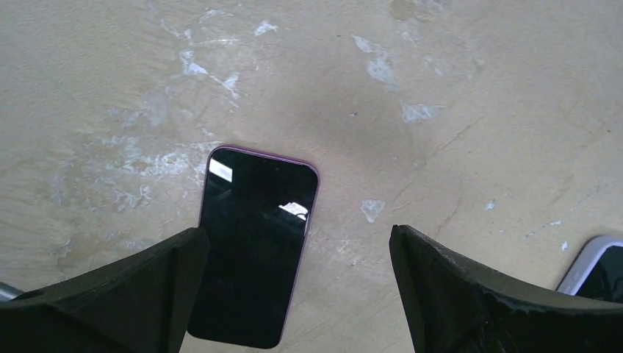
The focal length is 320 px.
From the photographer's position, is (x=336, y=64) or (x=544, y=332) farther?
(x=336, y=64)

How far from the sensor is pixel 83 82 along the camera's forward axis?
7.39 inches

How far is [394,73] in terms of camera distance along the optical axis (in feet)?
0.641

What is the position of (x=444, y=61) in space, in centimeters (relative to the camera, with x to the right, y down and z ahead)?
(7.9, -7.3, 19.5)

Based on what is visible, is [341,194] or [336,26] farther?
[341,194]

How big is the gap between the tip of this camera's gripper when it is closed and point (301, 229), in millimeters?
61

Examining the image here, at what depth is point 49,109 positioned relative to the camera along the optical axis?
0.625 ft

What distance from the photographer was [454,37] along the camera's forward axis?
0.192 metres

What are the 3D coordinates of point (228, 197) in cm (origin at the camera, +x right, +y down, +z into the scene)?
(-5.6, 1.1, 20.1)

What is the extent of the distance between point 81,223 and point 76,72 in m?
0.097

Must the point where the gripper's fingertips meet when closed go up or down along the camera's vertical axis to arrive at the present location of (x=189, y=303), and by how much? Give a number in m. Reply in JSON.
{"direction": "down", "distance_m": 0.025}

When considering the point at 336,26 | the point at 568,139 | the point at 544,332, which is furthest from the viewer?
the point at 568,139

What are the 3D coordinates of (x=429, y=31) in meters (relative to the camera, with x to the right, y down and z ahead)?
(0.069, -0.089, 0.190)

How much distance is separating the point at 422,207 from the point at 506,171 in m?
0.063

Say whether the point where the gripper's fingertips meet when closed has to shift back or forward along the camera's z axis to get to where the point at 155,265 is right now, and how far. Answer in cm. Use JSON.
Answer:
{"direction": "back", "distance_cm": 4.9}

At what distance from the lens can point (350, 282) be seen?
23.2cm

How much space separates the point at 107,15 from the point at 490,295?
227 millimetres

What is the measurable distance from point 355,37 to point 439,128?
0.079 meters

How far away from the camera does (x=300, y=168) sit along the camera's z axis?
0.198 m

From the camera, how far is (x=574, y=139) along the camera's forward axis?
213 millimetres

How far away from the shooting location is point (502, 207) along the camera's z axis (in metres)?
0.223

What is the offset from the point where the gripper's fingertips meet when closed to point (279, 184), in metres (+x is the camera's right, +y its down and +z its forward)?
(-0.015, -0.022, 0.052)

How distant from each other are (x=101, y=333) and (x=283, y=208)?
13.5cm

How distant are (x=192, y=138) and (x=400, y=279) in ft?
0.485

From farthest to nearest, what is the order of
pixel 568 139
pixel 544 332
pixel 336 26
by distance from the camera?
pixel 568 139
pixel 336 26
pixel 544 332

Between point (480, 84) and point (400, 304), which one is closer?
point (480, 84)

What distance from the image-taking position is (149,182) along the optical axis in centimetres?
20.5
